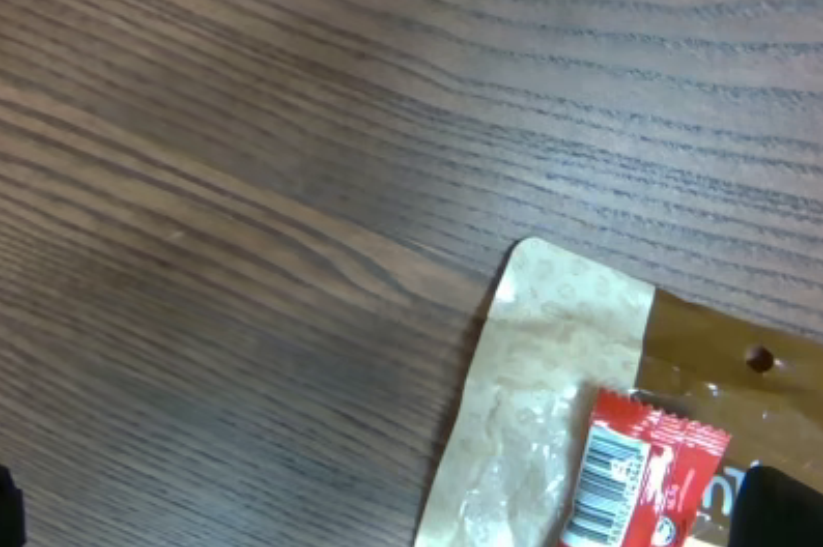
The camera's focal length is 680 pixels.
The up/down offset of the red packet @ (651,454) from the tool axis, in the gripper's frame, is 4.6 cm down.
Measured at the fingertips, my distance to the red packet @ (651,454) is 10.7 cm.
